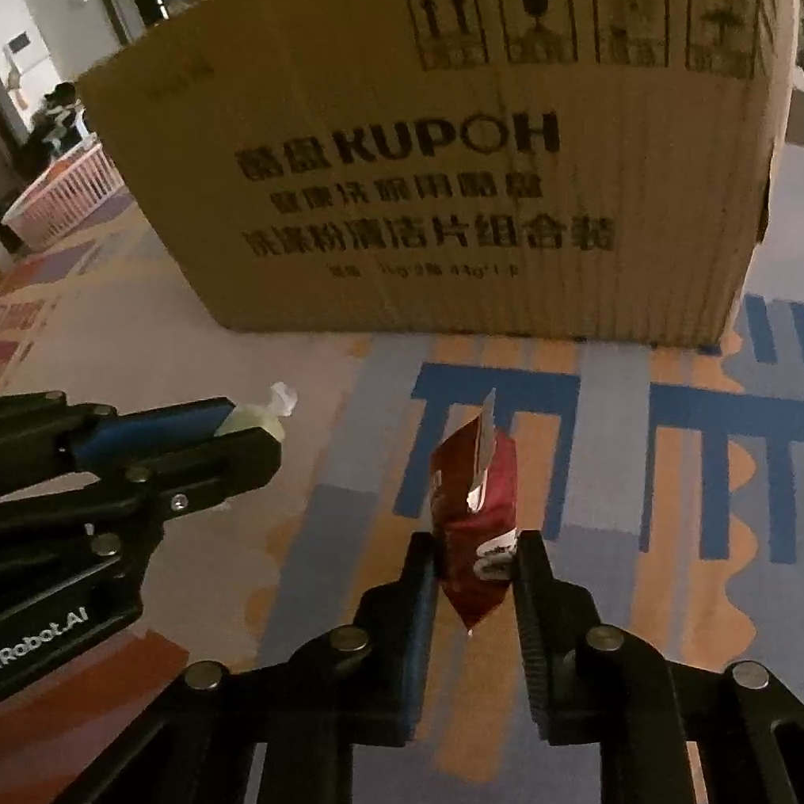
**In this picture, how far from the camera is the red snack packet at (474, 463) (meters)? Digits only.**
0.106

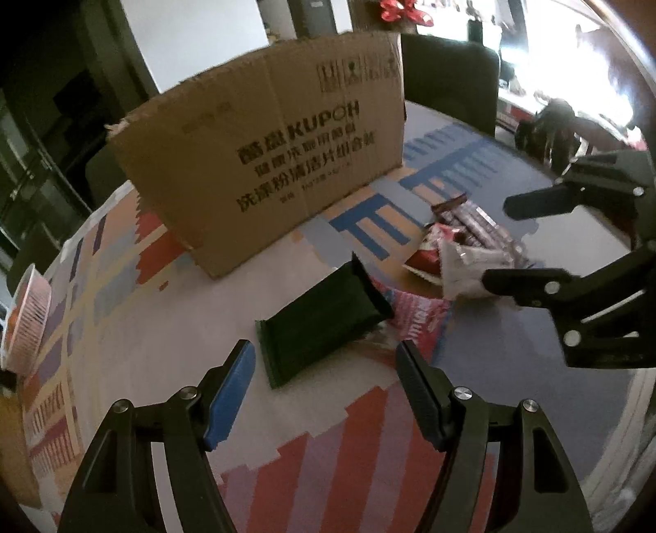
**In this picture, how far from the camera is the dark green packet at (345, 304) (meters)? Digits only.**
0.152

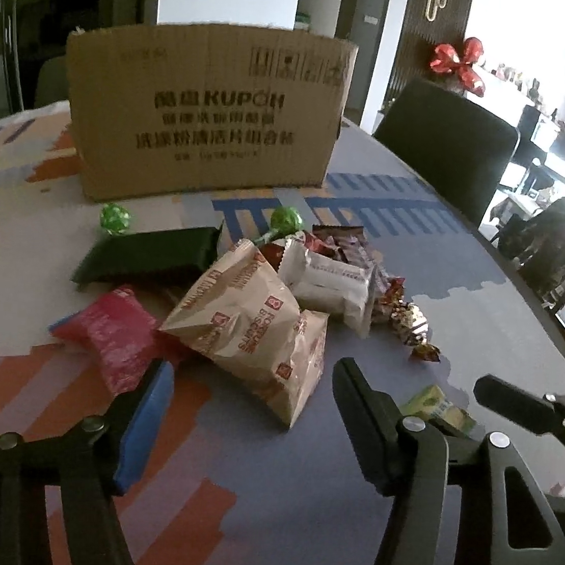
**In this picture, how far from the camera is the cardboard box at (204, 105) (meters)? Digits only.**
0.211

